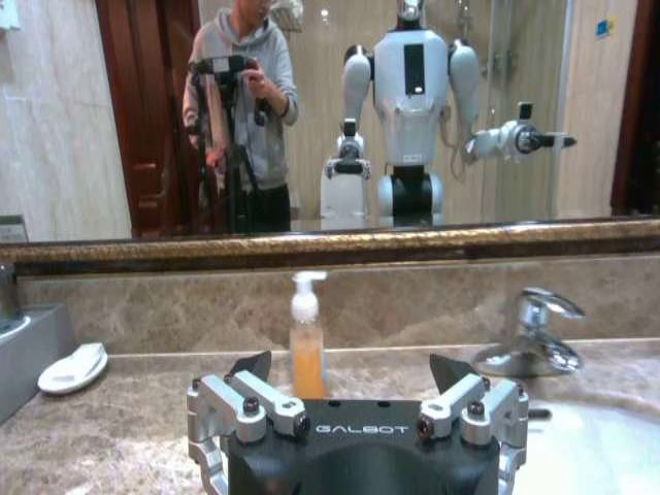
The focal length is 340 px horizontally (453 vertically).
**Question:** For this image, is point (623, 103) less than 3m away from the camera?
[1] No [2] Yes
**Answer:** 2

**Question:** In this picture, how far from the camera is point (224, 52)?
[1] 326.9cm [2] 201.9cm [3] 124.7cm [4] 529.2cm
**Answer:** 3

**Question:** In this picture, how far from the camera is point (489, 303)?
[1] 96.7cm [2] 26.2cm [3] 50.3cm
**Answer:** 3

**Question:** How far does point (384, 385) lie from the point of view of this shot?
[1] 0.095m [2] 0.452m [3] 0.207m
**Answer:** 2

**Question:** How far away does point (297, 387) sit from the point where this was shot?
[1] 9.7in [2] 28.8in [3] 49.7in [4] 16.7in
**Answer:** 4

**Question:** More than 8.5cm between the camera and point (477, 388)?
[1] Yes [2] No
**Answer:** 1

